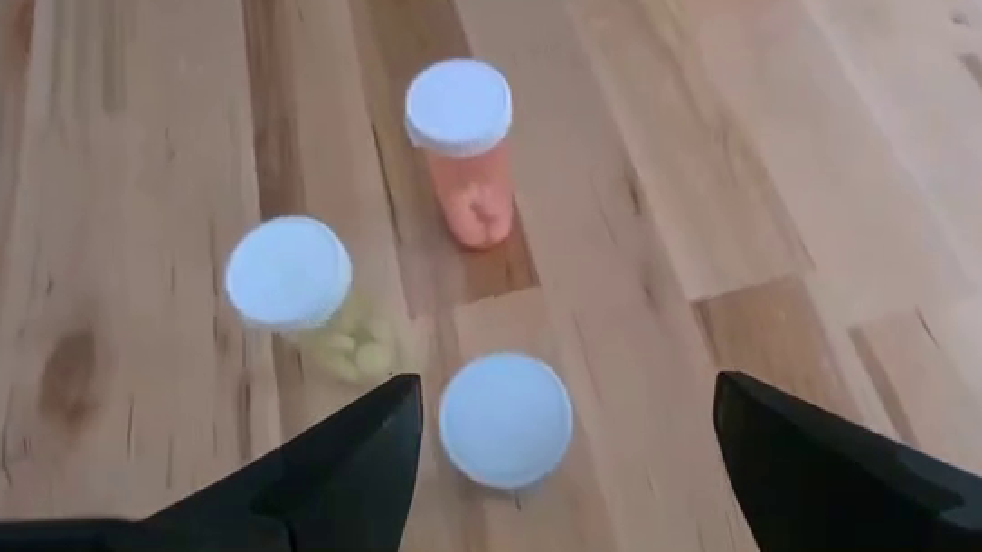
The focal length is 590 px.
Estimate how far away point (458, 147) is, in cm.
13.9
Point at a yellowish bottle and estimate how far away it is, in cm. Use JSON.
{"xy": [293, 295], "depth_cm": 12.3}
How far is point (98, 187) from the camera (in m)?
0.208
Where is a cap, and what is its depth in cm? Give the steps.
Pixel: (505, 409)
Edges: (506, 353), (506, 487)
Span in the image = 487 − 353 = 134 px
Physical span ≈ 2.5 cm
Distance = focal length × physical span / span in the image = 590 × 2.5 / 134 = 11.0 cm
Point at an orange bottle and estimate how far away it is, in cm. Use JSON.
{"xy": [458, 105], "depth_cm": 14.1}
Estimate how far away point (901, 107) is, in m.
0.208
